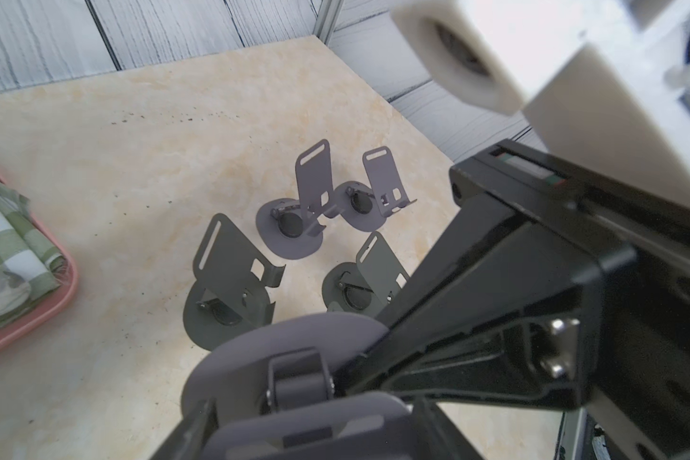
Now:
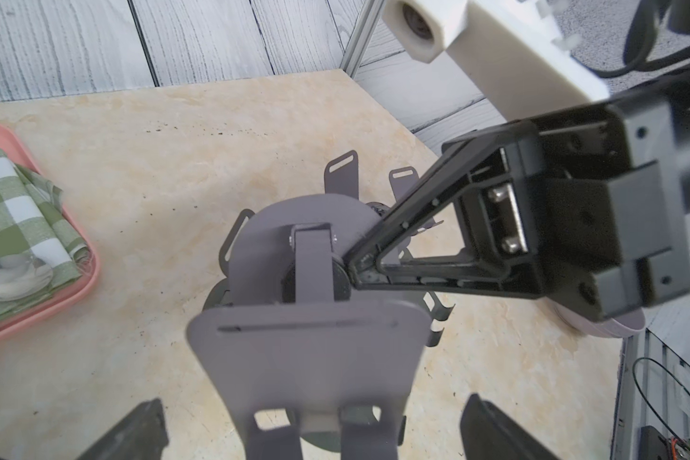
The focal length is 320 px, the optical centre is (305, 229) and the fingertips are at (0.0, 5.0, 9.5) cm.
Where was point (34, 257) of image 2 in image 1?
[9, 272]
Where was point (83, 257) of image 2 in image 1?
[59, 266]
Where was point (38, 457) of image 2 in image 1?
out of view
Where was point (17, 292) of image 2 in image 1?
out of view
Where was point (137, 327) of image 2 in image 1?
[121, 330]
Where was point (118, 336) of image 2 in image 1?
[103, 341]
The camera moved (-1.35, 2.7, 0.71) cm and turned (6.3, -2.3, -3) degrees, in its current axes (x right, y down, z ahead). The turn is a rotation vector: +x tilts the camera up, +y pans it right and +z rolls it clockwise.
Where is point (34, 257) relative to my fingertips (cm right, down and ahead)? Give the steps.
Match in image 1: (9, 272)
Lens distortion: small
Corrected for the turn = (9, 272) rotated by (-6.3, 2.3, 3) degrees = (24, 291)
Disparity in y = 291 - 257 = 34 px
Pixels from centre = 291 - 229 = 62 px
Depth = (focal length × move down - pixels from centre × move ahead) / disparity = (320 × 2.7 - 62 × 0.71) / 34 = (864 - 44.02) / 34 = 819.98 / 34 = 24.1 cm
Right of the camera ≈ -20.6 cm
Down from the camera ≈ 1.9 cm
From the fingertips = (right, down, depth) - fingertips = (-20.6, 1.9, 24.1) - (0.0, 5.0, 9.5) = (-20.6, -3.1, 14.6) cm
Between the fingers? no
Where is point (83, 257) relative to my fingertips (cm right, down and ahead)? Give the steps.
Match in image 1: (59, 266)
Lens distortion: small
Corrected for the turn = (59, 266) rotated by (-6.3, 2.3, 3) degrees = (73, 288)
Disparity in y = 288 - 257 = 31 px
Pixels from centre = 288 - 229 = 59 px
Depth = (focal length × move down - pixels from centre × move ahead) / disparity = (320 × 2.7 - 59 × 0.71) / 31 = (864 - 41.89) / 31 = 822.11 / 31 = 26.5 cm
Right of the camera ≈ -18.5 cm
Down from the camera ≈ 2.2 cm
From the fingertips = (right, down, depth) - fingertips = (-18.5, 2.2, 26.5) - (0.0, 5.0, 9.5) = (-18.5, -2.8, 17.0) cm
Between the fingers? no
